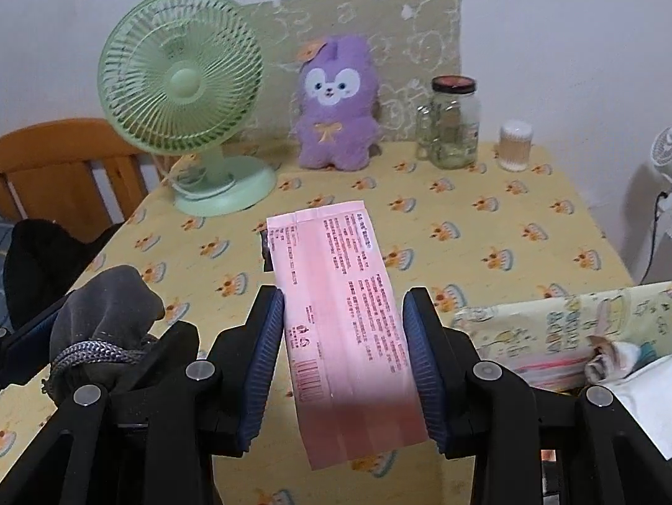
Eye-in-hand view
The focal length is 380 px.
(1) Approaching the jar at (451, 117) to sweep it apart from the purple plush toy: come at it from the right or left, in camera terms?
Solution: left
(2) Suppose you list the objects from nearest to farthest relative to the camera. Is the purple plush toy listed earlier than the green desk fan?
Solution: no
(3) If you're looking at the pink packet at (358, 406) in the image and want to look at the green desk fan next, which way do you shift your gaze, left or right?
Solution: left
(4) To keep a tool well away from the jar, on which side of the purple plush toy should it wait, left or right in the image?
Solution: left
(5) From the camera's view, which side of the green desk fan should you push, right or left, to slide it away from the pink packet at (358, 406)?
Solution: right
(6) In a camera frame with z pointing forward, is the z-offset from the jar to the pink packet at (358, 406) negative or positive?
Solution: negative
